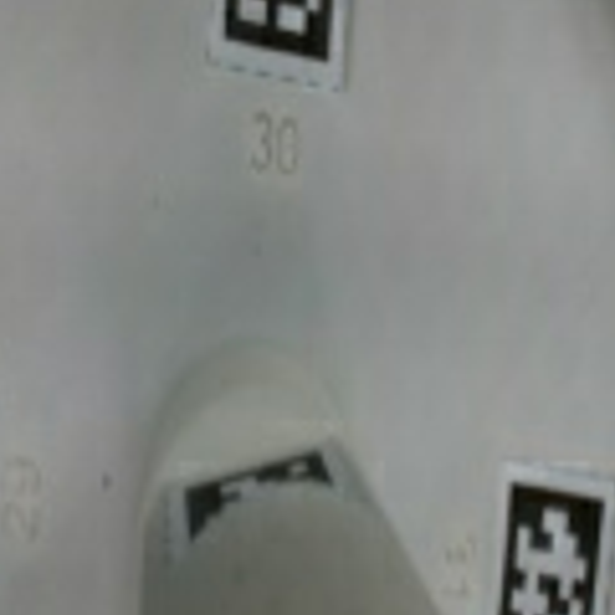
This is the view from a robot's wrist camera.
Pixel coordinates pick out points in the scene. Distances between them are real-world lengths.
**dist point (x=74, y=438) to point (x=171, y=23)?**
Around 4.7 centimeters

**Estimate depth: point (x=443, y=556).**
Around 16.2 centimeters

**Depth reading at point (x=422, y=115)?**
Around 15.3 centimeters

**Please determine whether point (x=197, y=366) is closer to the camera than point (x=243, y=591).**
No

